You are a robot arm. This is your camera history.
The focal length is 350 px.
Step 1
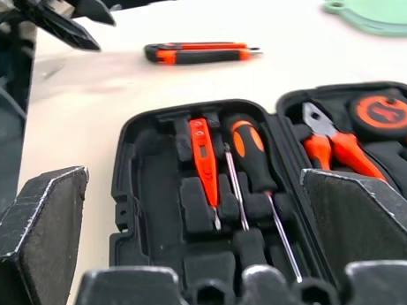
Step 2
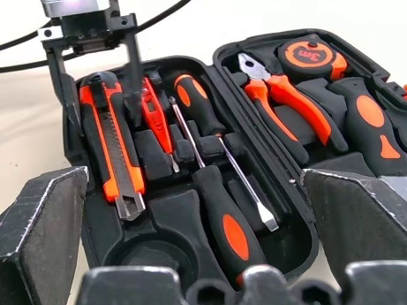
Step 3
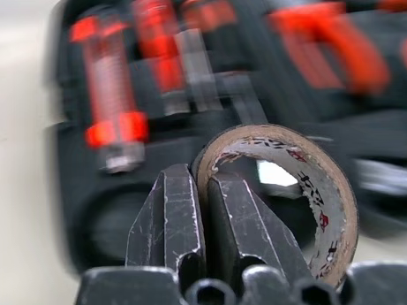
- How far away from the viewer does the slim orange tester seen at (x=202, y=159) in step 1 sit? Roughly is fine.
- The estimated depth of the slim orange tester seen at (x=202, y=159) in step 1 from the camera is 30cm.
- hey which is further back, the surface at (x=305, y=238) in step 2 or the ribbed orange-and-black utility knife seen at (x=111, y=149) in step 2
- Of the pair the surface at (x=305, y=238) in step 2 and the ribbed orange-and-black utility knife seen at (x=111, y=149) in step 2, the one farther out is the ribbed orange-and-black utility knife seen at (x=111, y=149) in step 2.
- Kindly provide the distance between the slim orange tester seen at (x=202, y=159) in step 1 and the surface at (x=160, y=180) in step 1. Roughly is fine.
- A straight line from the slim orange tester seen at (x=202, y=159) in step 1 to the surface at (x=160, y=180) in step 1 would be 4cm long.
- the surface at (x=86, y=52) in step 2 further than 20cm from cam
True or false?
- true
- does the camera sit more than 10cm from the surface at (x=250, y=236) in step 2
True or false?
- true
